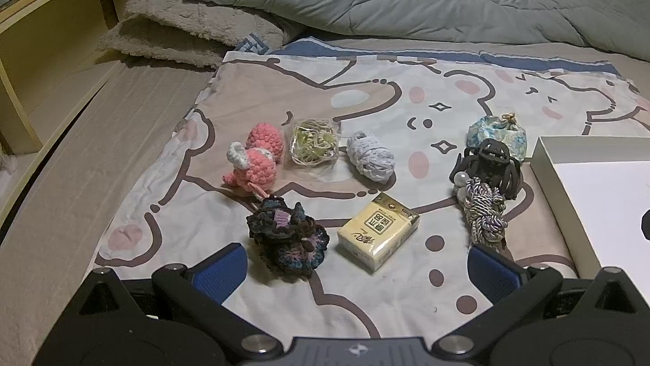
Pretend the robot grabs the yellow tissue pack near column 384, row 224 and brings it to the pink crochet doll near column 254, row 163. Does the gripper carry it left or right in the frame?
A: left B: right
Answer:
A
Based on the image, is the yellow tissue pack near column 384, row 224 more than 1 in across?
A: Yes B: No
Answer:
A
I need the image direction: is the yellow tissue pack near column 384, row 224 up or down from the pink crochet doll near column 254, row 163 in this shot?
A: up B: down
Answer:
B
